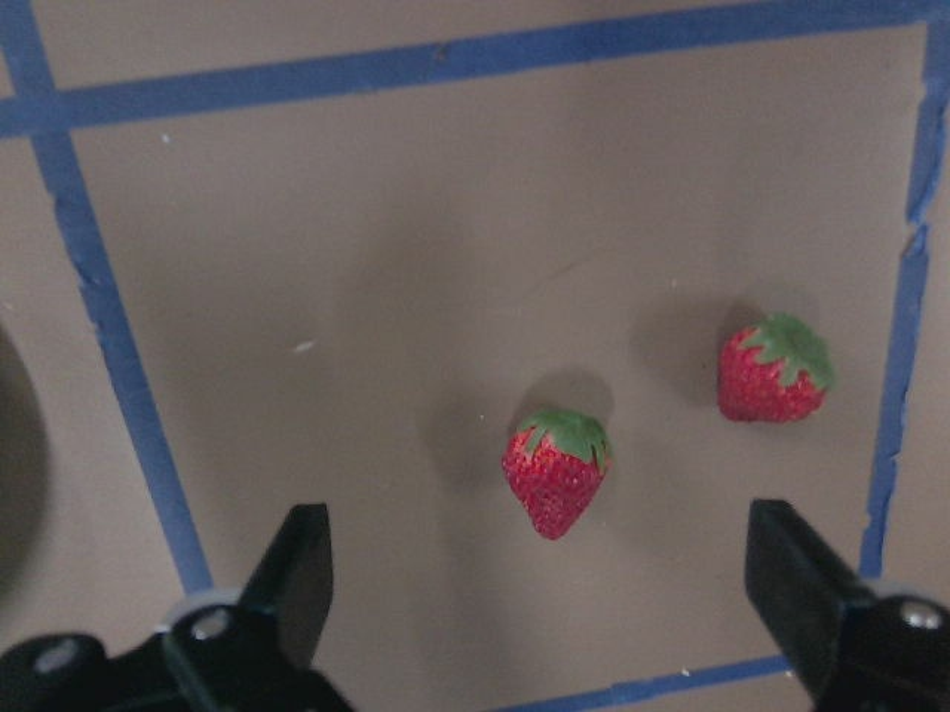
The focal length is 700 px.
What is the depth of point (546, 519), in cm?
20.5
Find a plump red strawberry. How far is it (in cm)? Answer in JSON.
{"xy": [555, 460], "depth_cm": 19.7}
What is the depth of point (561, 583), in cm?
24.8
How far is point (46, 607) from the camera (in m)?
0.23
